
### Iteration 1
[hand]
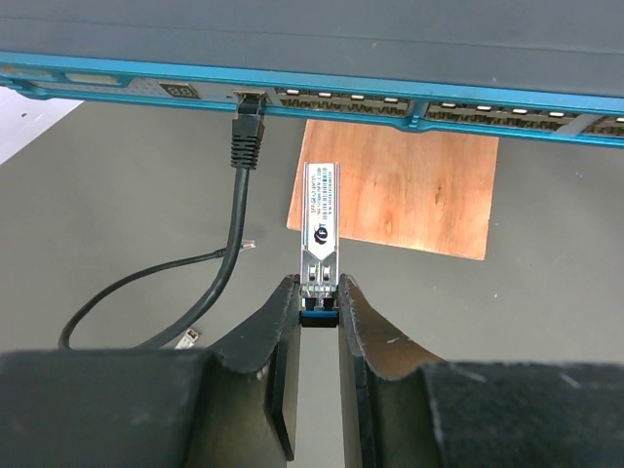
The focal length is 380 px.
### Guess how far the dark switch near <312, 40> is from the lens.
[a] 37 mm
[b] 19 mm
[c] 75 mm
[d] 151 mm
d


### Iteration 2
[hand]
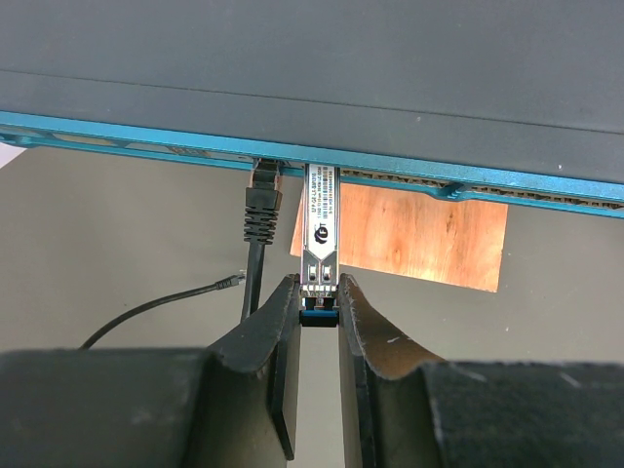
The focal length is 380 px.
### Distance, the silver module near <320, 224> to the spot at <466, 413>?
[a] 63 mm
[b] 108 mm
b

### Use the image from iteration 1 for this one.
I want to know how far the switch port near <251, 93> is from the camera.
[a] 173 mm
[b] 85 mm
a


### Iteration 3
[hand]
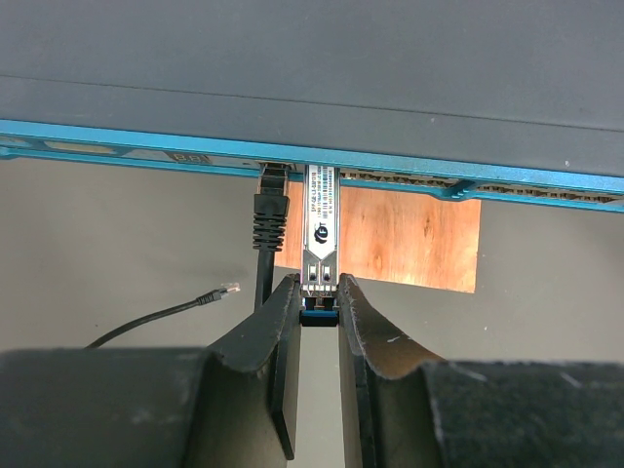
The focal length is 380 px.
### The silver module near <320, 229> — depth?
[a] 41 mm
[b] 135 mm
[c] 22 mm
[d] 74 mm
b

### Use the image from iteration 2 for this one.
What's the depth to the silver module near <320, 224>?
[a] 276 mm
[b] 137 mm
b

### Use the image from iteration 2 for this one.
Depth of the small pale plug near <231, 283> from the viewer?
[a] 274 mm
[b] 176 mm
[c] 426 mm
c

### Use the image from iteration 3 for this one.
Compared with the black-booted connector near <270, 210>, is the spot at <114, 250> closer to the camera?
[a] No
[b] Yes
a

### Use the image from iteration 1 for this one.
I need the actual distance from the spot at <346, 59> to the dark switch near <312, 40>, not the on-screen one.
16 mm.

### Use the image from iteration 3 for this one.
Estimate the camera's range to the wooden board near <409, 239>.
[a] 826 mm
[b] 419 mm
b

